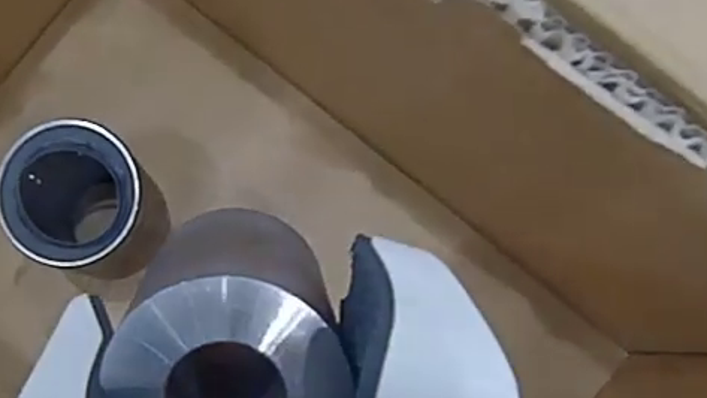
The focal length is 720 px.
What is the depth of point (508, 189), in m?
0.24
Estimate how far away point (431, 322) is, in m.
0.10
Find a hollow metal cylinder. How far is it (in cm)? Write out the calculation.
Location: (224, 379)
Endpoints: (102, 395), (334, 328)
Apparent size = sqrt((334 - 102)**2 + (395 - 328)**2) = 241 px
True size ~ 3.5 cm
Distance = focal length * true size / apparent size = 720 * 3.5 / 241 = 10.5 cm
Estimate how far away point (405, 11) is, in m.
0.19
